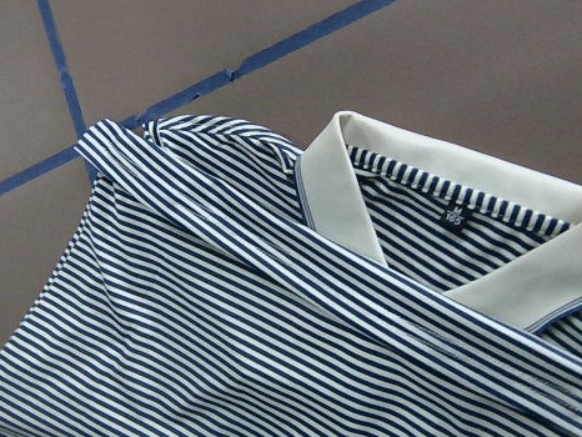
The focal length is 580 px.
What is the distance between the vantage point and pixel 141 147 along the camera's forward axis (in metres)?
0.361

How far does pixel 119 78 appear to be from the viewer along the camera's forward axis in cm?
41.9

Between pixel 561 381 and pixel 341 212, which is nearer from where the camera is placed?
pixel 561 381

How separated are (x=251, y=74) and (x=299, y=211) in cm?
10.9

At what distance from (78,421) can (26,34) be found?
0.289m

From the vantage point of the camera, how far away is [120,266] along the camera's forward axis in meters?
0.370

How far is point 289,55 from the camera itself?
371 mm

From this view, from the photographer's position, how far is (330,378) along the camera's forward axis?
0.304 metres

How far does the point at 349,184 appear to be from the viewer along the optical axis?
30.4cm

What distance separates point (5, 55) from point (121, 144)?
0.168 m

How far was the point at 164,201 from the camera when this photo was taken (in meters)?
0.347

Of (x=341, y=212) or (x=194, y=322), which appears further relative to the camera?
(x=194, y=322)

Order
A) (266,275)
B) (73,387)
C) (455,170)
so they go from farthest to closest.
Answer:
1. (73,387)
2. (266,275)
3. (455,170)

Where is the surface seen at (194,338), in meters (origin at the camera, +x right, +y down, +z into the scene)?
(-0.059, 0.074, 0.353)

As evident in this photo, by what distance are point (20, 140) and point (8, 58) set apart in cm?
6.6

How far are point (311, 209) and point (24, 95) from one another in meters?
0.267

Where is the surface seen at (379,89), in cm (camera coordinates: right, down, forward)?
(5.3, -7.8, 34.8)

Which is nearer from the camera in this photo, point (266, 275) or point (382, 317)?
point (382, 317)

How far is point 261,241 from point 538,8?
0.657 feet

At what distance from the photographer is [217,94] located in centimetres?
38.9

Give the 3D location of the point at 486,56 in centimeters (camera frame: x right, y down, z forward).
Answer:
(11.1, -9.1, 32.6)

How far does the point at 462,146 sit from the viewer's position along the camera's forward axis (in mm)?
329

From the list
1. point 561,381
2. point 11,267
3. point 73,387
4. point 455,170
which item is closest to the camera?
point 561,381
